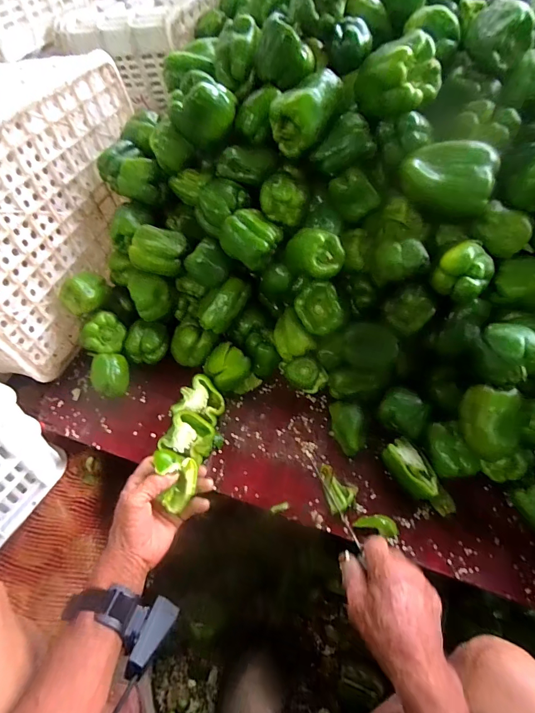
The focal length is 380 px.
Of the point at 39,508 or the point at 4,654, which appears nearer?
the point at 4,654

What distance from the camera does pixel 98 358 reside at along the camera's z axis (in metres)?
0.59

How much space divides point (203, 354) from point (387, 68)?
1.533ft

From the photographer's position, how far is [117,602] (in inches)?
14.53

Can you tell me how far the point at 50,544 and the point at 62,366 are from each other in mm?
283

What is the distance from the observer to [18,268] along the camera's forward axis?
54.5 centimetres

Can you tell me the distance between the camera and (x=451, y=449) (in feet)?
1.79

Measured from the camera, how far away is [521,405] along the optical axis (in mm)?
516

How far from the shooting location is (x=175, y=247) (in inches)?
22.73

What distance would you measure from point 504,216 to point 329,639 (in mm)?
737

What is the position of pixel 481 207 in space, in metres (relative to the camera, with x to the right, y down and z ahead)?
(0.292, -0.202, 0.514)

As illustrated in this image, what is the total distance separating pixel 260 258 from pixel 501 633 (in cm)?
70.8

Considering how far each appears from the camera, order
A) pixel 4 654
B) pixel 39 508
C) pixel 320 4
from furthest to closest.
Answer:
pixel 39 508, pixel 320 4, pixel 4 654

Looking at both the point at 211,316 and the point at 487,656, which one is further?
the point at 211,316

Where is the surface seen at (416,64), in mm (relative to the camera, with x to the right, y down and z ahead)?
(186, -364, 471)

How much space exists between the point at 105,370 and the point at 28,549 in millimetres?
296

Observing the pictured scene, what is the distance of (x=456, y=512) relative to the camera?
54.7 centimetres

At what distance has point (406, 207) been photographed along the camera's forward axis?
56.6cm

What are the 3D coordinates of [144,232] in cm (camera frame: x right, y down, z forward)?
(-18.7, -18.8, 57.2)

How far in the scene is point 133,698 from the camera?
1.777 ft

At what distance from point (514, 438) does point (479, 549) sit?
16.5cm

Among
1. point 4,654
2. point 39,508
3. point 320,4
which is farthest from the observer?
point 39,508
